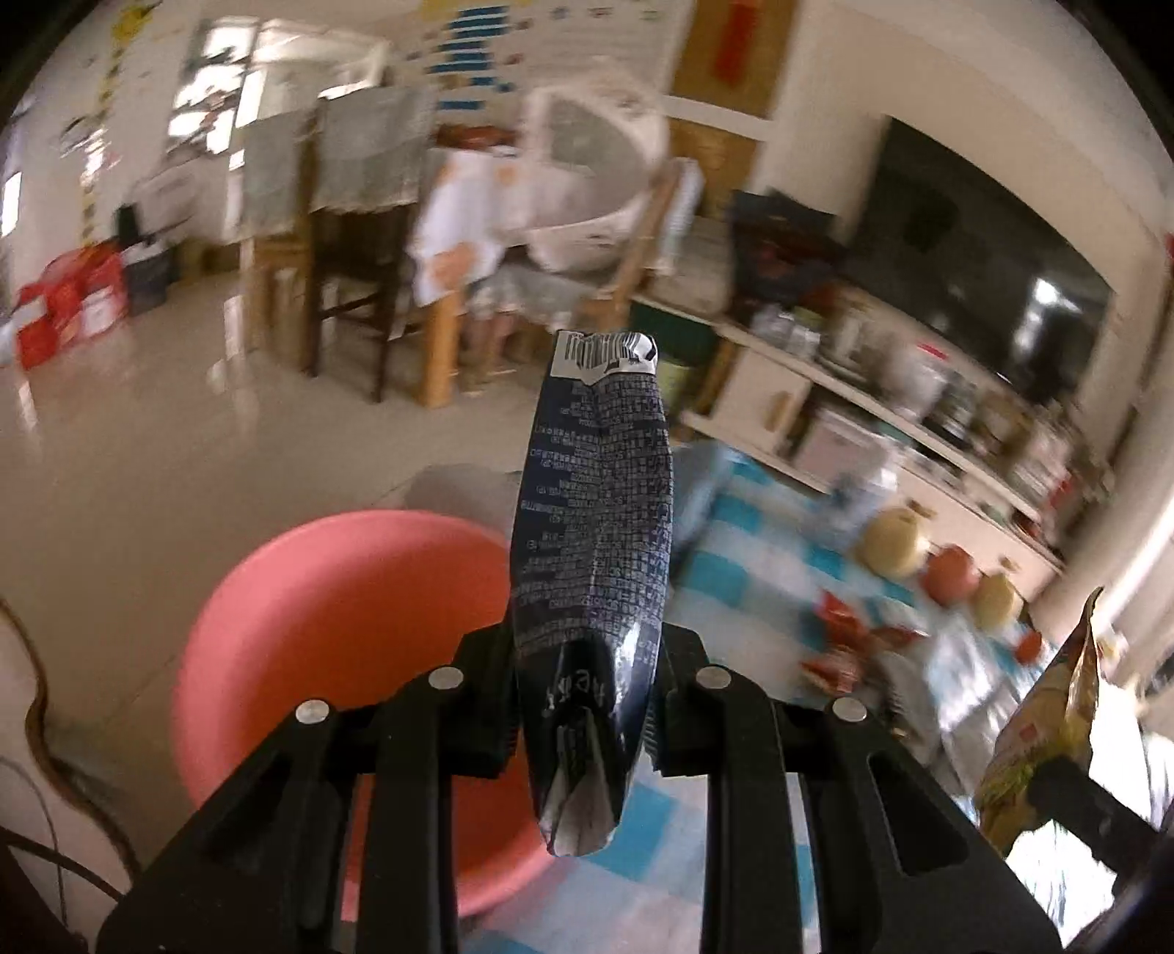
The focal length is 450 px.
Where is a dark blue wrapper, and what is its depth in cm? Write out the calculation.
Pixel: (593, 559)
Edges: (510, 588), (666, 599)
Span in the image = √((666 − 510)² + (599 − 588)²) = 156 px
Real span ≈ 3.1 cm
Depth = focal length × real span / span in the image = 450 × 3.1 / 156 = 8.9 cm
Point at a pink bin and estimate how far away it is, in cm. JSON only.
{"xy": [329, 661], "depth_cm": 23.9}
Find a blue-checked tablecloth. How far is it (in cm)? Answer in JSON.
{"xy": [732, 580], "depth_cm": 36.6}
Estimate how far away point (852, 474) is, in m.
0.41
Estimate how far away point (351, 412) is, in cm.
122.4
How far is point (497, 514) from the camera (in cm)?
35.8
